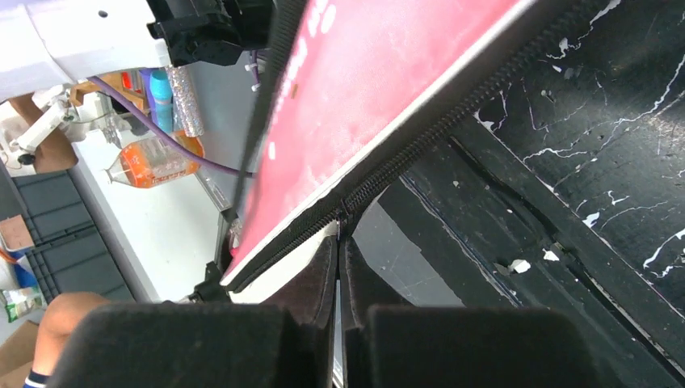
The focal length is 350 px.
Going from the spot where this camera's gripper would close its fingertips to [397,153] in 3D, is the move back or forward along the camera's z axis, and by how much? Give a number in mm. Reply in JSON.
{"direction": "back", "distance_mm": 23}

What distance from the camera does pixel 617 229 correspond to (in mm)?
236

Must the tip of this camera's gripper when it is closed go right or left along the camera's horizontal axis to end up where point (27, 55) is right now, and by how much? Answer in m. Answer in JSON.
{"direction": "left", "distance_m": 0.248}

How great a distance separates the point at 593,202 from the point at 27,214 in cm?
260.0

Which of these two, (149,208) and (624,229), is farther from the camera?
(149,208)

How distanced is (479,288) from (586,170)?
6.10 inches

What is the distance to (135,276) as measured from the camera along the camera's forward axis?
203.1cm

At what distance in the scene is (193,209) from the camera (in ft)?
7.814

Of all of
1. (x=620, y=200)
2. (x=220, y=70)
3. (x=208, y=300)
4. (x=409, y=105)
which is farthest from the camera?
(x=208, y=300)

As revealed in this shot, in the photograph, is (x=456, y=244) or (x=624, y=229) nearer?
(x=624, y=229)

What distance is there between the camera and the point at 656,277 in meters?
0.230

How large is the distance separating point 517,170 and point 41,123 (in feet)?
4.601

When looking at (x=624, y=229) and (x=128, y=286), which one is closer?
(x=624, y=229)

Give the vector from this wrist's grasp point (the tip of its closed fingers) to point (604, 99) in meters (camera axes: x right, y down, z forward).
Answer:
(0.165, -0.081, 0.066)

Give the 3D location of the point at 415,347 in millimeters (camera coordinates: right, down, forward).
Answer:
(6, 13, 31)

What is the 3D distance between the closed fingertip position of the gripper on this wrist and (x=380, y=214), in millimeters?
266

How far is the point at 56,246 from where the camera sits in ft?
6.327

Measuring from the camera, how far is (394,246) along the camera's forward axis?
0.414 meters

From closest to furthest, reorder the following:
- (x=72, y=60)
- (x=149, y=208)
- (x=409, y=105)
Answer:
(x=409, y=105)
(x=72, y=60)
(x=149, y=208)

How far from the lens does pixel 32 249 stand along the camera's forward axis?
1877 millimetres

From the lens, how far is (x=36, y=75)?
28.9 cm

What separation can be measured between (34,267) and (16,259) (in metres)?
0.092

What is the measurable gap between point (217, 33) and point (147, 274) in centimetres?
211.4

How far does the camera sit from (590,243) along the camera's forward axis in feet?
0.838

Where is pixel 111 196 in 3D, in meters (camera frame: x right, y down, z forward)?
(-1.476, -0.011, 2.210)

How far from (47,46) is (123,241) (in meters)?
2.160

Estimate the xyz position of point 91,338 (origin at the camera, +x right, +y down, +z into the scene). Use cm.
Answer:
(-2.3, 1.3, 3.2)
